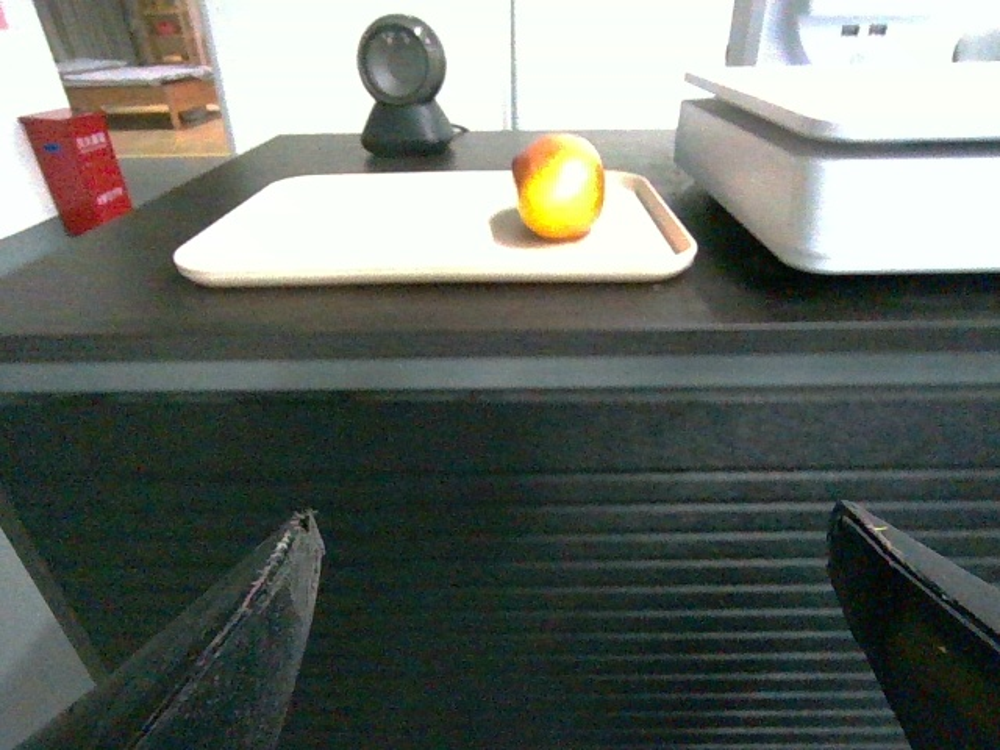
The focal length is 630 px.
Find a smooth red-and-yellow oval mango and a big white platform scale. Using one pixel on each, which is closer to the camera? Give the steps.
Smooth red-and-yellow oval mango: at (558, 186), depth ≈ 39.0 cm
Big white platform scale: at (844, 164), depth ≈ 29.3 cm
Compare the depths: 29.3 < 39.0
Closer to the camera: big white platform scale
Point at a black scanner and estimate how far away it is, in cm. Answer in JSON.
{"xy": [405, 86], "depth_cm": 66.1}
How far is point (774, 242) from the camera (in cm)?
33.6
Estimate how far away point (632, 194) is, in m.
0.510
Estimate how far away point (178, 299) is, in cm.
35.2
